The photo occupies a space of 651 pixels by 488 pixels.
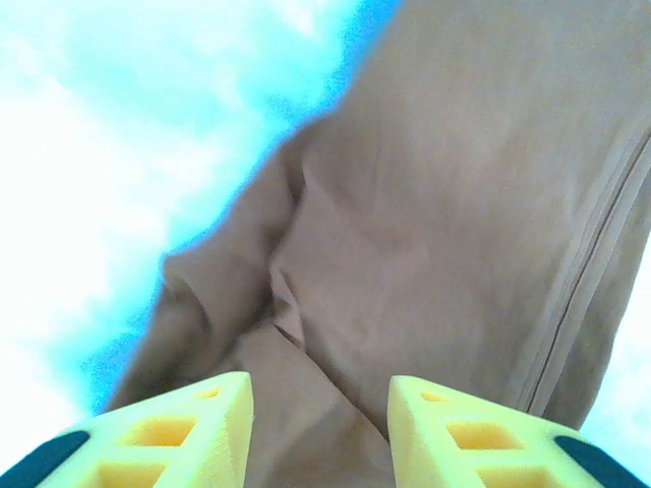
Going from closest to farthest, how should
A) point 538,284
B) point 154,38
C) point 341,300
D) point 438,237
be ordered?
point 154,38
point 341,300
point 438,237
point 538,284

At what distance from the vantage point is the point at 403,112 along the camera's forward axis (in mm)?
232

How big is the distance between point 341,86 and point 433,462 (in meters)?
0.199

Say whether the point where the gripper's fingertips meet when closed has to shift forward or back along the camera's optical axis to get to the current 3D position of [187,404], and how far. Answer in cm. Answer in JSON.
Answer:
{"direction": "back", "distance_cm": 1.9}

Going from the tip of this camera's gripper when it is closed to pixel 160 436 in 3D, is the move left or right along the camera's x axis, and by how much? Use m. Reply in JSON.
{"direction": "left", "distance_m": 0.031}

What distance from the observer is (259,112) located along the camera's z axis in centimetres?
20.0

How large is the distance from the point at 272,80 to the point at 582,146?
0.230 metres

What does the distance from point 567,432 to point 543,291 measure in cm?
23.9

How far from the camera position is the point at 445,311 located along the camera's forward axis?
0.247 m

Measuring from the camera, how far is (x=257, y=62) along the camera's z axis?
0.656ft

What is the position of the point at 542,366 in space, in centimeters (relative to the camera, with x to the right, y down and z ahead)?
(15.5, 8.3, 27.5)

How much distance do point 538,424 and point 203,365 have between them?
0.154 m

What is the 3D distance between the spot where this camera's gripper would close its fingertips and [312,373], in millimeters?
117

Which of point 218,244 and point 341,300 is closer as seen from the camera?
point 218,244

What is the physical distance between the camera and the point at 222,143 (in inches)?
7.57

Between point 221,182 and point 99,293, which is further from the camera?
point 221,182

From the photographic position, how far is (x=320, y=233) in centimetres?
21.2

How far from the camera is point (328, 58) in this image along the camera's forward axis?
0.216 m

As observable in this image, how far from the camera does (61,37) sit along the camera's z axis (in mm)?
167

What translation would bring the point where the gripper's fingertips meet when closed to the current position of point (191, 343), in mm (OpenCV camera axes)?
(-59, 10, 91)

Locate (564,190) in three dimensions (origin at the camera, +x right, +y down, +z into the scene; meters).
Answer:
(0.174, -0.040, 0.281)

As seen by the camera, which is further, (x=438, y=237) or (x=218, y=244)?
(x=438, y=237)

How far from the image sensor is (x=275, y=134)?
203mm

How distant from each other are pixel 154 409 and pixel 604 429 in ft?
1.153

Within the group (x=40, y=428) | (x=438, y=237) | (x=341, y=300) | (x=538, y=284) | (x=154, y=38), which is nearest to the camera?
(x=40, y=428)

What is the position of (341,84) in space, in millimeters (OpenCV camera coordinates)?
(12, -89, 219)

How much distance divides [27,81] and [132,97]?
0.039 m
